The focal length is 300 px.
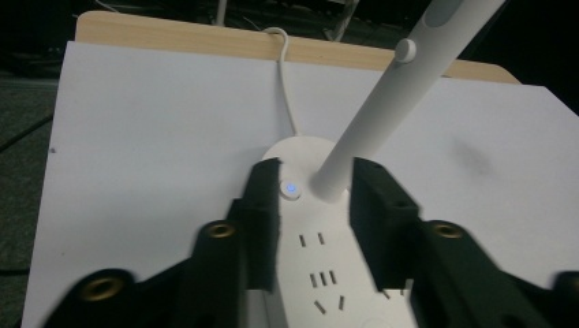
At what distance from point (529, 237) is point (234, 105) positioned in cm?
32.7

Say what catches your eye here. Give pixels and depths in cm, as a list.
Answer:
- small round button [291,186]: 20.1 cm
- stem [383,103]: 14.5 cm

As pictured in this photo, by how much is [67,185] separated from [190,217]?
0.263 feet

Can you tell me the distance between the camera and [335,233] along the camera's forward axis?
0.629 ft

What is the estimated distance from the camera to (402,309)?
6.88 inches

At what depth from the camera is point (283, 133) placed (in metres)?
0.28

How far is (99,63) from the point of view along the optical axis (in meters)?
0.26

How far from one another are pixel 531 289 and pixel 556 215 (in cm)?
38.2

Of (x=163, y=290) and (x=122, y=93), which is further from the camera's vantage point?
(x=122, y=93)

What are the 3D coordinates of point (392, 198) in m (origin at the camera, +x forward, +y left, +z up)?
(0.080, -0.028, -0.009)

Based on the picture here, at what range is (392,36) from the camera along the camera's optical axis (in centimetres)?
226.2

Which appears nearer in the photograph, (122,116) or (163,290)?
(163,290)

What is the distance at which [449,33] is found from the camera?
11.4cm

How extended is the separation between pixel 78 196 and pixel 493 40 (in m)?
1.61

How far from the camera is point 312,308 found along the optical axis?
0.521ft

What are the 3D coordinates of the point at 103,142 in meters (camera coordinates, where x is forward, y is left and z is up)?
(0.215, 0.136, 0.016)

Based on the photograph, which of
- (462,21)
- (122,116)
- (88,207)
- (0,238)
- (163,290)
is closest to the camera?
(163,290)

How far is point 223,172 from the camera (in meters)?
0.23
